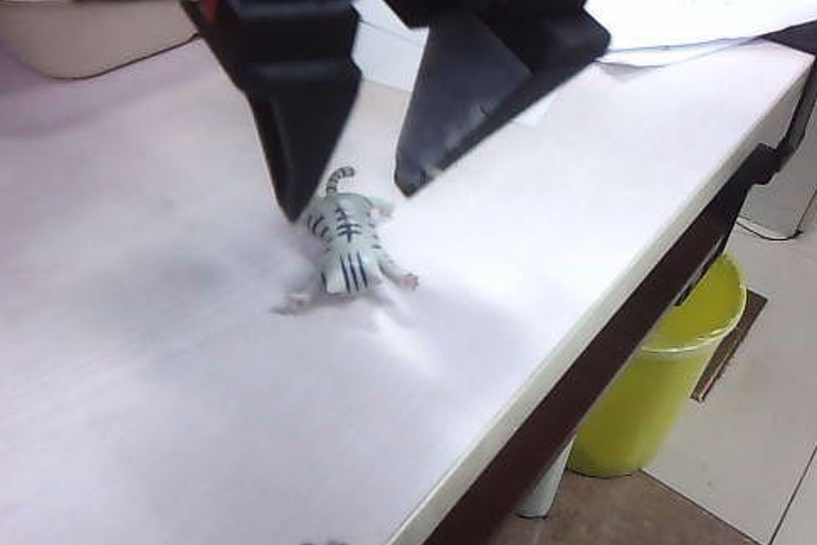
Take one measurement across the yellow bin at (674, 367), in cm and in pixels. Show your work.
True size ≈ 34.3 cm
Edge pixels: (595, 477), (733, 260)
Size in the image = √((733 − 595)² + (477 − 260)²) = 257 px
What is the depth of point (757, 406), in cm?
113.4
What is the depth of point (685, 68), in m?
0.38
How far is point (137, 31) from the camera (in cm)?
35.4
